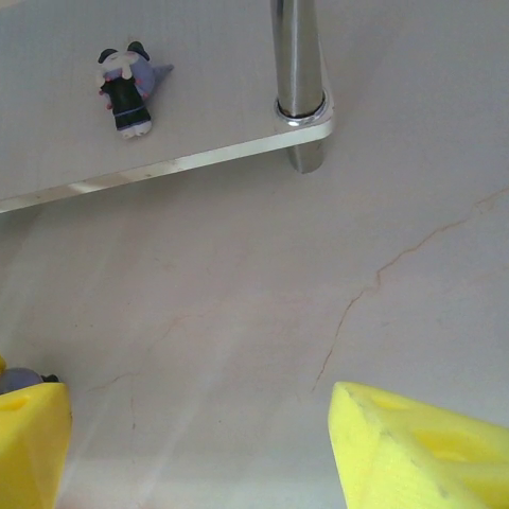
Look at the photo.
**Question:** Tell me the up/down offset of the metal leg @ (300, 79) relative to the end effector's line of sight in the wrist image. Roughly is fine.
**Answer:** 0.06 metres up

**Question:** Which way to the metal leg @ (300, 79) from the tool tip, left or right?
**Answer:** Right

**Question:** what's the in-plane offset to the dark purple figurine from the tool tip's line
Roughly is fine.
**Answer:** 0.04 metres to the left and 0.05 metres up

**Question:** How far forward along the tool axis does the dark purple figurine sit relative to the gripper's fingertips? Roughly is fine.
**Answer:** ~0.21 metres

